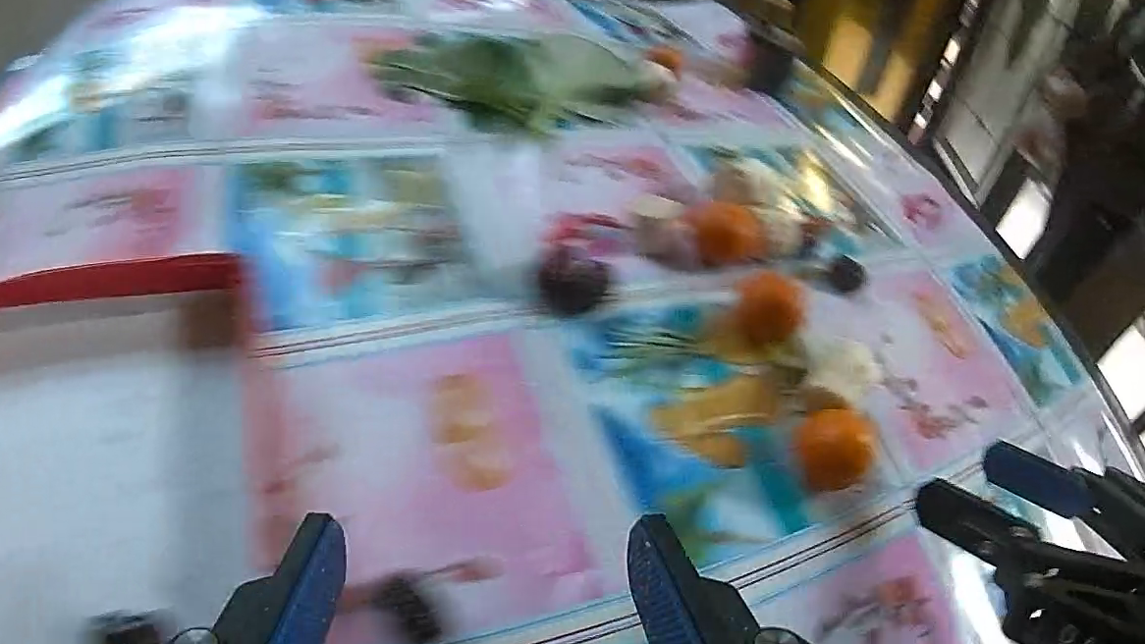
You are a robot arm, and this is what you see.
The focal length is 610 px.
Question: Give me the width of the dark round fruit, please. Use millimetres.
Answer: ~33 mm

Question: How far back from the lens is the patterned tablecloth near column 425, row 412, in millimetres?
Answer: ~233 mm

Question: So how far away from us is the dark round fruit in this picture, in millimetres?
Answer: ~262 mm

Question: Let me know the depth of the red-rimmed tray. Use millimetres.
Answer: ~215 mm

